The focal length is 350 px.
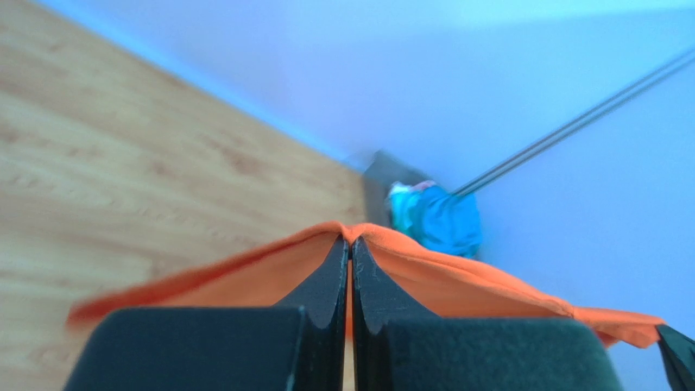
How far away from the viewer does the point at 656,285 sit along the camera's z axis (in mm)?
751

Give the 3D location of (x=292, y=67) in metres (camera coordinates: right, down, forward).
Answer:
(-0.127, -0.280, 0.749)

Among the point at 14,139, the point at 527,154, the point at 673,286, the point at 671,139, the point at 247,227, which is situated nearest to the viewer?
the point at 14,139

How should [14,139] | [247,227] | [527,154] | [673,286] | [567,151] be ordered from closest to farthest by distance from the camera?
1. [14,139]
2. [247,227]
3. [673,286]
4. [567,151]
5. [527,154]

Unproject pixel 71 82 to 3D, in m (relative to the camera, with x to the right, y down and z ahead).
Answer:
(-0.443, -0.184, 0.551)

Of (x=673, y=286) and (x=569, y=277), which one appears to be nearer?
(x=673, y=286)

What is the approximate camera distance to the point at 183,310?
0.034m

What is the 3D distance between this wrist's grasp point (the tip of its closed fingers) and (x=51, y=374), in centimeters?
42.2

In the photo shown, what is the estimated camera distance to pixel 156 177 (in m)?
0.569

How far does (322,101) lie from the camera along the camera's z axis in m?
0.828

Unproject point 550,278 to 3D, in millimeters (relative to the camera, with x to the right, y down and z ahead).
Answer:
(517, 208, 910)

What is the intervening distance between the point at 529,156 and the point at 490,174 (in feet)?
0.399

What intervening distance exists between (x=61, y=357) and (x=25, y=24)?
0.515m

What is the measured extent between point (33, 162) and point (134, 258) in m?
0.178

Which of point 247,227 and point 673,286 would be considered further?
point 673,286

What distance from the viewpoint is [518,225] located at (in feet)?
3.323

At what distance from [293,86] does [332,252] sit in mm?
723

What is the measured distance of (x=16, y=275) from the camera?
39.0 cm

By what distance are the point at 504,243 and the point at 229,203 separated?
0.783 meters

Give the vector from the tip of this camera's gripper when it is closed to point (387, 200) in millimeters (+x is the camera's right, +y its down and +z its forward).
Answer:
(103, -16, 861)

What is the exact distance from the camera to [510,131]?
3.208ft

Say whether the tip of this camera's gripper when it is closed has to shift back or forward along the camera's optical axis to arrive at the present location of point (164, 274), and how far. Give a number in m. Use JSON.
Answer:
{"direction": "forward", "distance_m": 0.352}

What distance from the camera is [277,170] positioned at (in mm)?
778

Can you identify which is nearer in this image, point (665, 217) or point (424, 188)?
point (665, 217)

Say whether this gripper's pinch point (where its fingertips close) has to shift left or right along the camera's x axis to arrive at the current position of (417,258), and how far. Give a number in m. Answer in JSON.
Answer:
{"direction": "right", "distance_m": 0.031}

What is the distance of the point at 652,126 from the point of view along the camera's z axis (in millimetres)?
837

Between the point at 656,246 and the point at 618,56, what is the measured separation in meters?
0.444
